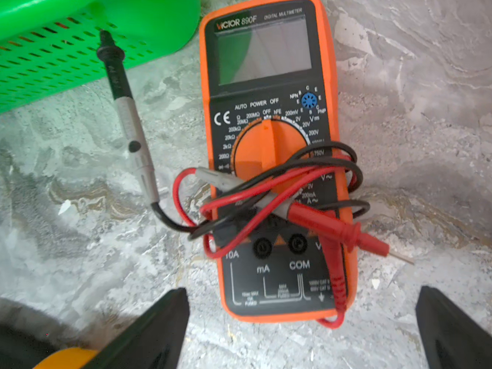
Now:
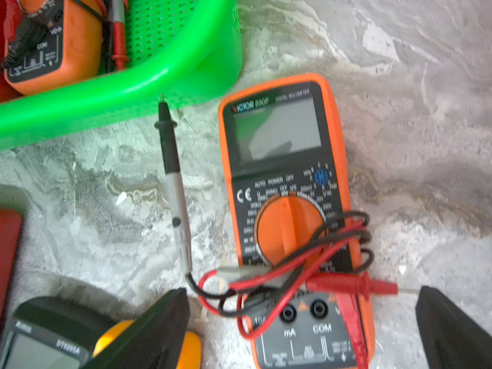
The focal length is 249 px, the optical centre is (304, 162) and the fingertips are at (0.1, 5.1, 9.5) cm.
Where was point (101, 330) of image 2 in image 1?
[36, 360]
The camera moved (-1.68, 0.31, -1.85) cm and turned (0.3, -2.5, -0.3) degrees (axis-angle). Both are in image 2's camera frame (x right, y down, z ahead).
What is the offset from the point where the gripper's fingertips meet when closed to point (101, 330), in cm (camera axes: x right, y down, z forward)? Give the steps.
In image 1: (36, 360)
Lens distortion: small
Without the rotation = (36, 360) rotated by (-0.3, 2.5, 0.3) degrees = (56, 352)
Disparity in x = 56 - 101 = -45 px
Pixels from centre = 56 - 304 = -248 px
Depth = (focal length × move right - pixels from centre × move ahead) / disparity = (249 × (-1.68) - (-248) × (-1.85)) / (-45) = (-418.32 - 458.8) / (-45) = -877.12 / (-45) = 19.5 cm
Right of the camera ≈ -15.9 cm
Down from the camera ≈ 12.4 cm
From the fingertips = (right, down, depth) - fingertips = (-15.9, 12.4, 19.5) - (0.1, 5.1, 9.5) = (-16.0, 7.3, 10.0) cm
Between the fingers? no
